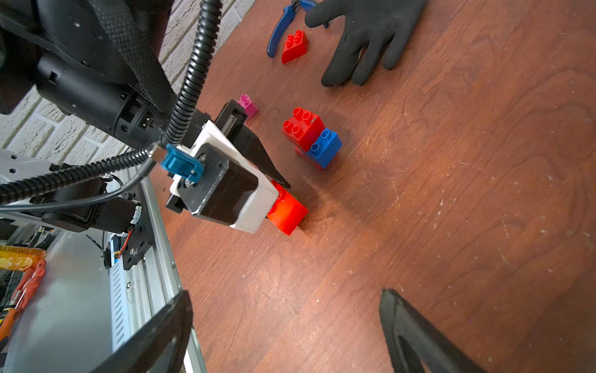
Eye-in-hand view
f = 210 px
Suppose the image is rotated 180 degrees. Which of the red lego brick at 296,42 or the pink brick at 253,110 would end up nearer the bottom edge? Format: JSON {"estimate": "the red lego brick"}
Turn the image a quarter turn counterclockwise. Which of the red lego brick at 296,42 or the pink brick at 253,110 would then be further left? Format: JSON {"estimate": "the red lego brick"}
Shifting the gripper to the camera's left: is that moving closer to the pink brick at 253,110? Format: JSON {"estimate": "yes"}
